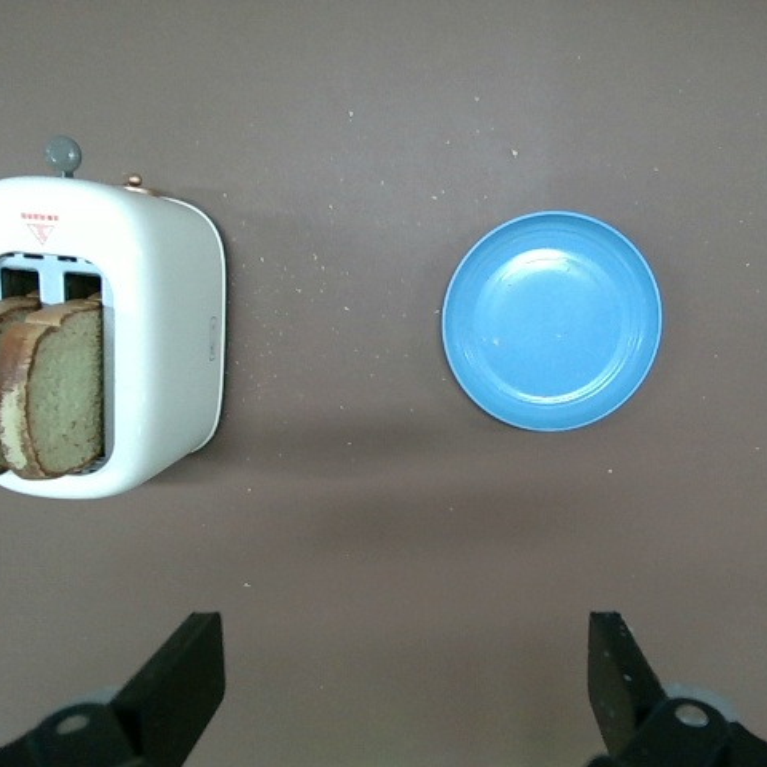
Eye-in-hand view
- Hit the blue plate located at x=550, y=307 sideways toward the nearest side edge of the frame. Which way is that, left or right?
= right
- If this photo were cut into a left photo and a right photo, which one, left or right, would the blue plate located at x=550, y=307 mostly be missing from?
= left
